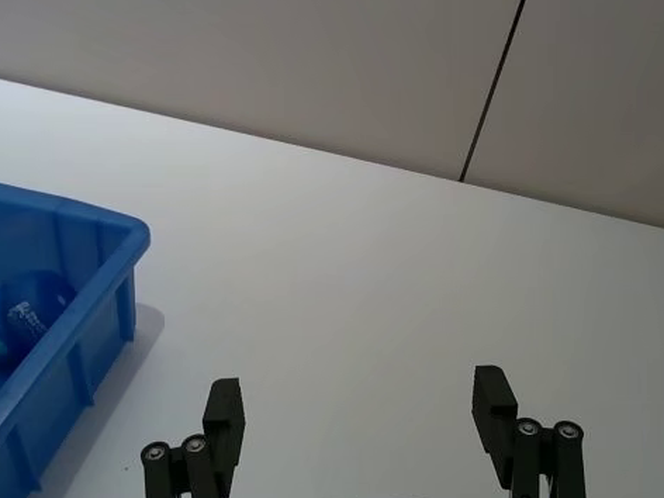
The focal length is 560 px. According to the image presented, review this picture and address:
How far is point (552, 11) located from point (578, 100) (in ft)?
0.274

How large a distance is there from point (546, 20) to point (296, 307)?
0.316m

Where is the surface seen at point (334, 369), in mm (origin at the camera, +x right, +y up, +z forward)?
(1, -73, 338)

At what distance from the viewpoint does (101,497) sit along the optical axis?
25.5 centimetres

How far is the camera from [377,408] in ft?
1.053

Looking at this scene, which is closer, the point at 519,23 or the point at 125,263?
the point at 125,263

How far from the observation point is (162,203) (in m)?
0.435

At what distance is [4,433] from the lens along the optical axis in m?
0.199

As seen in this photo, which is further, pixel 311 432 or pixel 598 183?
pixel 598 183

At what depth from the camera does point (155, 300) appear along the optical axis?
356 mm

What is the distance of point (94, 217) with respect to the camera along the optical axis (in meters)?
0.293

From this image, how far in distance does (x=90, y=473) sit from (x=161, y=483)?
156 millimetres

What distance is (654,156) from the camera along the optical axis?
19.93 inches

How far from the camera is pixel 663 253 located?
501 millimetres

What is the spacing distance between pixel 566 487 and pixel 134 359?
0.830 feet

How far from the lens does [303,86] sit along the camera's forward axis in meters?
0.519

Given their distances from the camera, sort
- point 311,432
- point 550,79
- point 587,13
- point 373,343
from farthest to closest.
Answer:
point 550,79 > point 587,13 > point 373,343 > point 311,432

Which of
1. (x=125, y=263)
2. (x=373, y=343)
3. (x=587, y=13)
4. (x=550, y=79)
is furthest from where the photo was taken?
(x=550, y=79)

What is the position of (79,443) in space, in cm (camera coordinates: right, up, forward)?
(-12.4, -9.6, 27.2)

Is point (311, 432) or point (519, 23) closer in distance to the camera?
point (311, 432)

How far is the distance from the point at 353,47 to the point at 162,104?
7.85 inches

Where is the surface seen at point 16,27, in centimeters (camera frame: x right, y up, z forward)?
(-29.9, 21.0, 52.4)

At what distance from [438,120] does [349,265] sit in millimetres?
190
